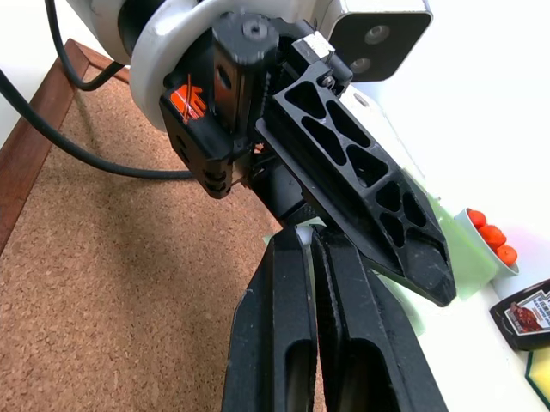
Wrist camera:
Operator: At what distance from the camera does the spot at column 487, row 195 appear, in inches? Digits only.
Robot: 24.9
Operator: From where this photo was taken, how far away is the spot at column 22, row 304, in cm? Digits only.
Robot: 12.9
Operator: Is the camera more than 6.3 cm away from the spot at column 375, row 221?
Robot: yep
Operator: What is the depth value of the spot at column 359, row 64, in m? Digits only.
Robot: 0.145
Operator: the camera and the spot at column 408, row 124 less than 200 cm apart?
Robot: yep
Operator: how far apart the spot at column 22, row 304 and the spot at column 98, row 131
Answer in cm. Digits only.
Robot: 11.8
